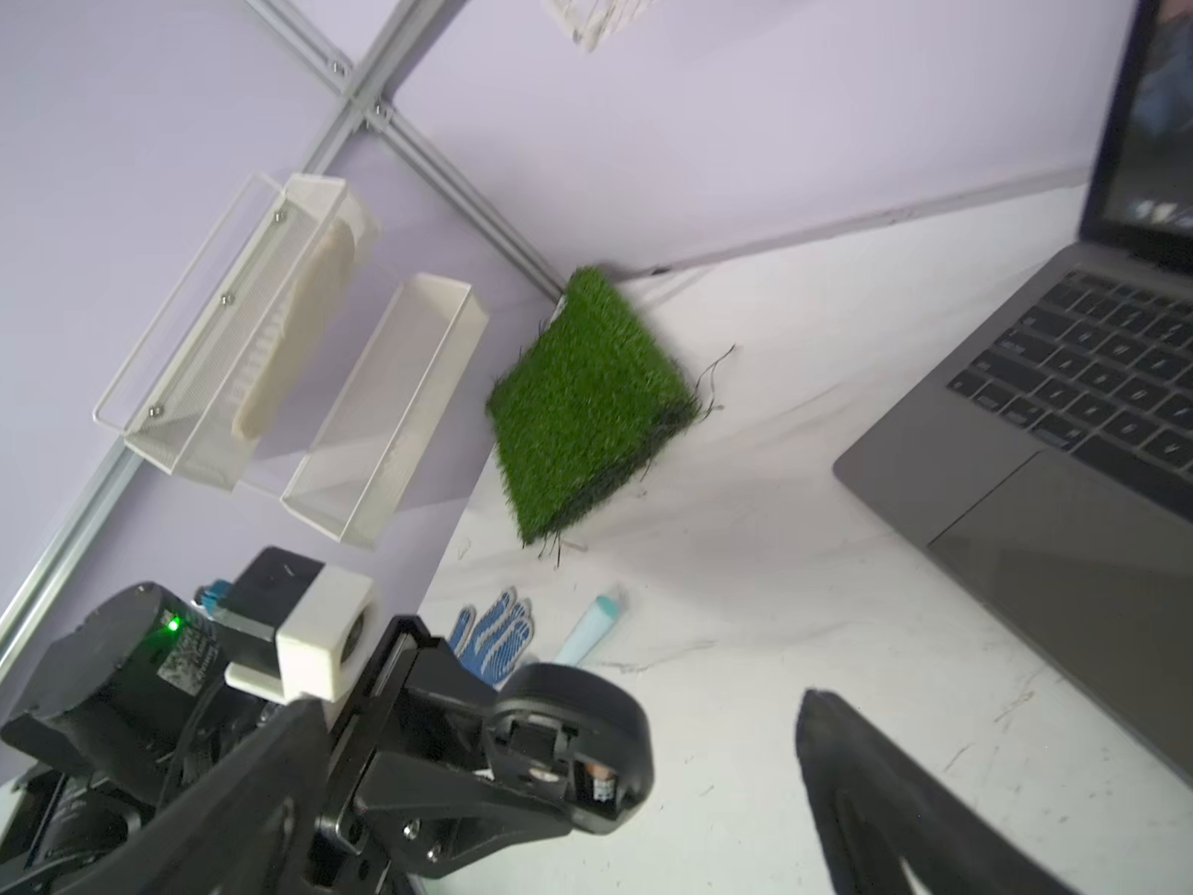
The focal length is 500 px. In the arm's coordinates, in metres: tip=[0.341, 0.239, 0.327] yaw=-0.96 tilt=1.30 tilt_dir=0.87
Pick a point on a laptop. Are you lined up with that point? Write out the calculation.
Laptop: at (1074, 464)
Where the gripper would land if lowered vertically: (954, 857)
Error right in the image ≈ 0.137 m
Error up in the image ≈ 0.161 m
Image right, in the arm's axes = (cos(yaw), sin(yaw)) = (cos(-0.96), sin(-0.96)) = (0.574, -0.819)
Image up, in the arm's axes = (-sin(yaw), cos(yaw)) = (0.819, 0.574)
Move = error right × image right + error up × image up = 0.137 × (0.574, -0.819) + 0.161 × (0.819, 0.574) = (0.210, -0.020) m
New position = tip + move = (0.341, 0.239) + (0.210, -0.020) = (0.551, 0.219) m
Distance to move = √(0.210² + (-0.020)²) = 0.211 m
Lined up (within 0.02 m)? 0.211 ≥ 0.02, so no
